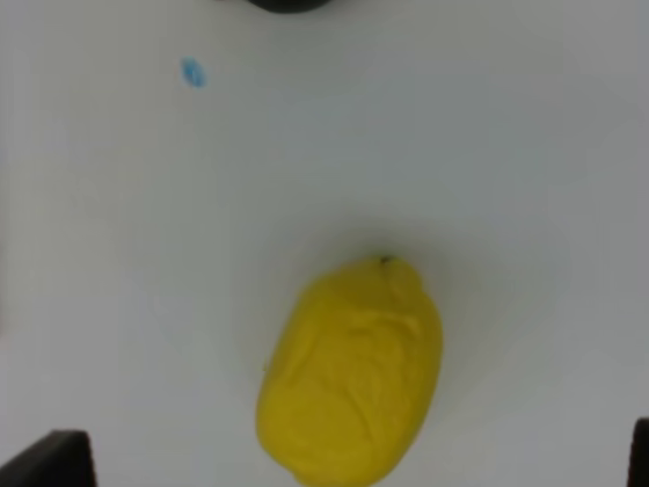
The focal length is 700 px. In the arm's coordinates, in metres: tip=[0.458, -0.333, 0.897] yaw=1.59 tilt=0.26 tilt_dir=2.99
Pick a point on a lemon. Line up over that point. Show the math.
Lemon: at (351, 371)
Where the gripper would land: (337, 326)
Offset right in the picture ≈ 0.004 m
Offset up in the picture ≈ -0.015 m
Picture right, in the arm's axes = (cos(yaw), sin(yaw)) = (cos(1.59), sin(1.59)) = (-0.019, 1.000)
Picture up, in the arm's axes = (-sin(yaw), cos(yaw)) = (-1.000, -0.019)
Move = offset right · picture right + offset up · picture up = 0.004 · (-0.019, 1.000) + (-0.015) · (-1.000, -0.019) = (0.015, 0.004) m
Target = tip + move = (0.458, -0.333) + (0.015, 0.004) = (0.473, -0.329) m
Distance to move = √(0.015² + 0.004²) = 0.016 m
Lined up before moving (within 0.02 m)? 0.016 < 0.02, so yes
